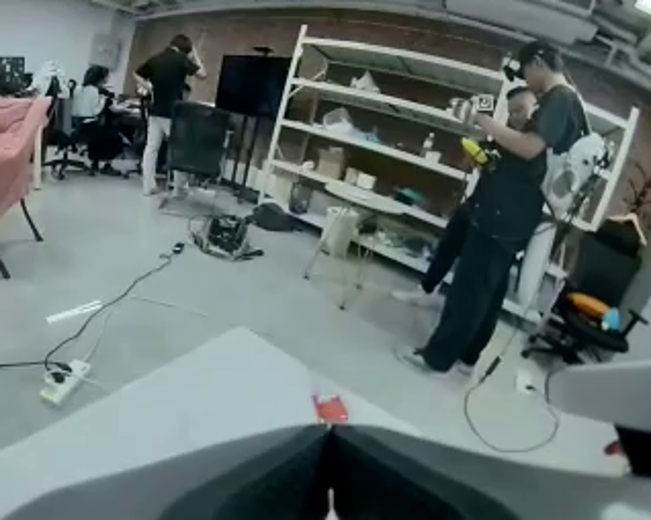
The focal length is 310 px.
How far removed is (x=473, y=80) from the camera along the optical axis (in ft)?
7.659

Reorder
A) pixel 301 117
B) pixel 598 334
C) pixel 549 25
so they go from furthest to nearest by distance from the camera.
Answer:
pixel 301 117 → pixel 549 25 → pixel 598 334

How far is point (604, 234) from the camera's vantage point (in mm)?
1766

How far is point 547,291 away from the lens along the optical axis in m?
2.200

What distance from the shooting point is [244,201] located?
349.1 cm

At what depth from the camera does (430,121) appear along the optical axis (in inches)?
110.36

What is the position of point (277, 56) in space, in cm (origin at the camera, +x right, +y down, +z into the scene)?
(-55.0, -235.1, 318.9)

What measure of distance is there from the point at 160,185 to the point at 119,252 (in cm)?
193.7

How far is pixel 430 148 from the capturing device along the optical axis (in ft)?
8.199

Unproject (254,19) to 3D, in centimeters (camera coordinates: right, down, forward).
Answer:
(-95.4, -328.5, 356.8)

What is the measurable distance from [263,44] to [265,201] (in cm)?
222.9

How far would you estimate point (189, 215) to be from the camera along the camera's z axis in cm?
259.2

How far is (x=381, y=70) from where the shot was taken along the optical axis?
292.9cm

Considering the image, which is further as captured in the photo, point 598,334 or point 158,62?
point 158,62

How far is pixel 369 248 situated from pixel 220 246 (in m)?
1.365

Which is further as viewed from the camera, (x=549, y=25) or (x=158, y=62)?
(x=158, y=62)

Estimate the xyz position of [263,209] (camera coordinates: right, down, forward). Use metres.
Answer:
(-0.615, -0.499, 3.001)

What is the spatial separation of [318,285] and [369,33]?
2869 millimetres

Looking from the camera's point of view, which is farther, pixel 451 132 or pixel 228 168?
pixel 228 168

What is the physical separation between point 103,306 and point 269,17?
4.106m

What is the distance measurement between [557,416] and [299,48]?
3.577m

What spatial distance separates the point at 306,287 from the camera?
198.9 cm

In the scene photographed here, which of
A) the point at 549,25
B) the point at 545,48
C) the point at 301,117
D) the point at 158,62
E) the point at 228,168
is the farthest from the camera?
the point at 228,168
